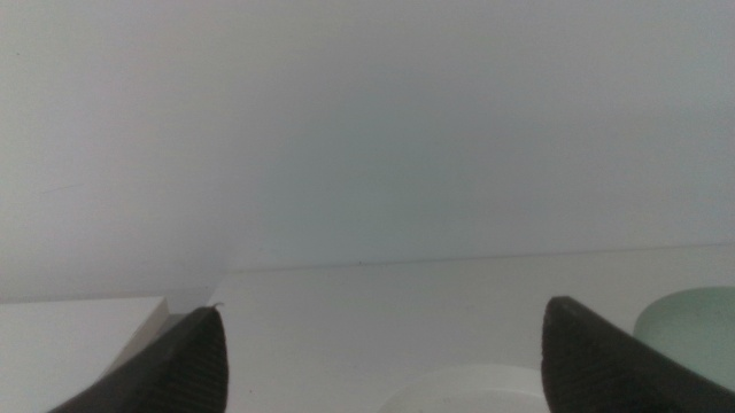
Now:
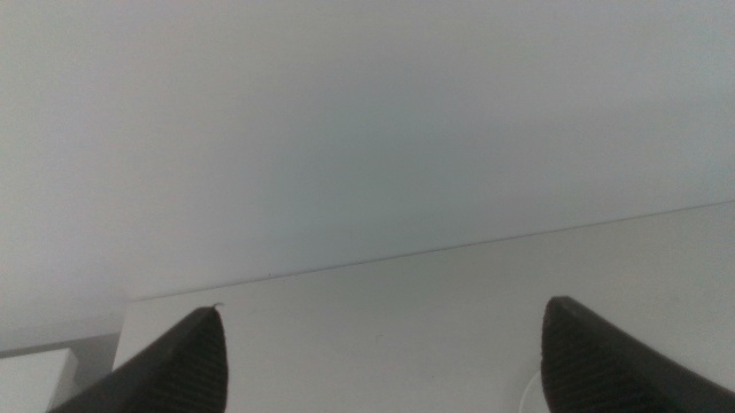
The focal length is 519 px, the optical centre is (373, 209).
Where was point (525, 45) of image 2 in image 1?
[616, 30]
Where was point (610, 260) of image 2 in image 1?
[719, 267]
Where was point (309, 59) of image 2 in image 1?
[416, 25]
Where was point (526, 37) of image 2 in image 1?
[617, 22]
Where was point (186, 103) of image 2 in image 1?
[307, 58]
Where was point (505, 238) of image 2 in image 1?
[598, 250]
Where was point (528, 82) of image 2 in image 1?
[620, 68]
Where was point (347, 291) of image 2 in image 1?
[427, 273]
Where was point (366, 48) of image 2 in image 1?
[468, 20]
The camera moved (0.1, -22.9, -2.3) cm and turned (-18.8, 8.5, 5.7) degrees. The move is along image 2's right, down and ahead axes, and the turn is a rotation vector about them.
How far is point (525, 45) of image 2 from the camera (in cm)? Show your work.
In image 1: (616, 30)
Lens distortion: small
Corrected for the turn = (616, 30) rotated by (18.8, -8.5, -5.7) degrees = (534, -199)
Shift in y = -199 - 45 = -244 px
Pixels from centre = -199 - 209 = -408 px
Depth = (focal length · move down - pixels from centre · move ahead) / shift = (519 · (-22.9) - (-408) · (-2.3)) / (-244) = (-11885.1 - 938.4) / (-244) = -12823.5 / (-244) = 52.6 cm
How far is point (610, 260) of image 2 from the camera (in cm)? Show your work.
In image 1: (719, 267)
Lens distortion: small
Corrected for the turn = (719, 267) rotated by (18.8, -8.5, -5.7) degrees = (620, 67)
Shift in y = 67 - 260 = -193 px
Pixels from centre = 67 - 209 = -142 px
Depth = (focal length · move down - pixels from centre · move ahead) / shift = (519 · (-22.9) - (-142) · (-2.3)) / (-193) = (-11885.1 - 326.6) / (-193) = -12211.7 / (-193) = 63.3 cm
